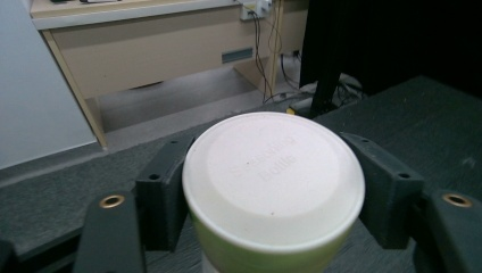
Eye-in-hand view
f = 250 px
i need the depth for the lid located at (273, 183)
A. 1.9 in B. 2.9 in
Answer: B
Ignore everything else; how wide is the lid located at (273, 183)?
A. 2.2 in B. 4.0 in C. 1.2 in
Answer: A
